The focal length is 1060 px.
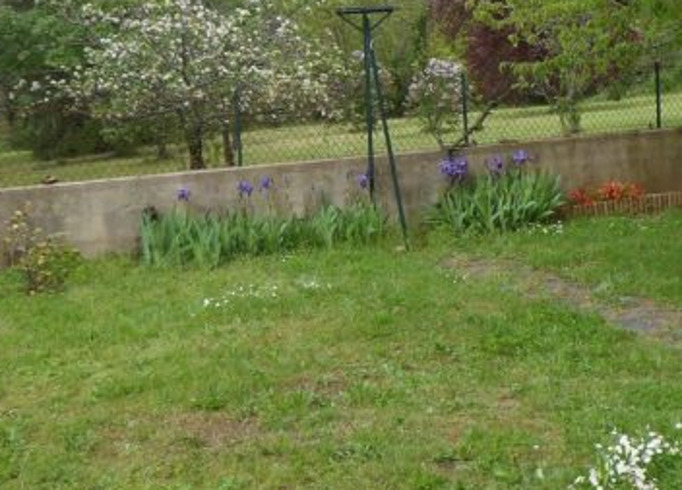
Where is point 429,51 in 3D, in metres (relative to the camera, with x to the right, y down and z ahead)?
(1.30, -2.85, 15.37)

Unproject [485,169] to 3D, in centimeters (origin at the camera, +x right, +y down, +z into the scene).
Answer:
(144, -75, 1050)

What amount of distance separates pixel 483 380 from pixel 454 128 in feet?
17.9

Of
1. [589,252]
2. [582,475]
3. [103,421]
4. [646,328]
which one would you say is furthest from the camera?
[589,252]

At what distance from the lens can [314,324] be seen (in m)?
7.04

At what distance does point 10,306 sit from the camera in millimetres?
8173

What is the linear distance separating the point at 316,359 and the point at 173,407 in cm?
100

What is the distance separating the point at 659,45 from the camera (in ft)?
35.5

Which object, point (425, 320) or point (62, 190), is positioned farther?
point (62, 190)

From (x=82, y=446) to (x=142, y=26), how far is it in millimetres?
9896

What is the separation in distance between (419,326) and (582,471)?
2534mm

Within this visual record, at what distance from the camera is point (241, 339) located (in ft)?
22.1

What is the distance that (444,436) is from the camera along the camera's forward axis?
16.2ft

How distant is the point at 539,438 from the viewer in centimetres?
482

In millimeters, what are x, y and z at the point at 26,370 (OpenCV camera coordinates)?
(-1864, 735, 6431)

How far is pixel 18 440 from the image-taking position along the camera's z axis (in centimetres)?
522

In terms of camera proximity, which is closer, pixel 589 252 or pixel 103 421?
pixel 103 421

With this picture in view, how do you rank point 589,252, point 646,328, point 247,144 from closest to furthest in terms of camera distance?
point 646,328 → point 589,252 → point 247,144

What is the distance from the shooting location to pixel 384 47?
15.9 m

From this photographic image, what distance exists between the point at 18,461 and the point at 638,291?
4.52 m

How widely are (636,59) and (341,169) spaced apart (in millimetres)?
3488

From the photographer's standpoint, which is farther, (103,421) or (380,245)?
(380,245)

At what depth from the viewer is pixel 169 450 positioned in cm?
498
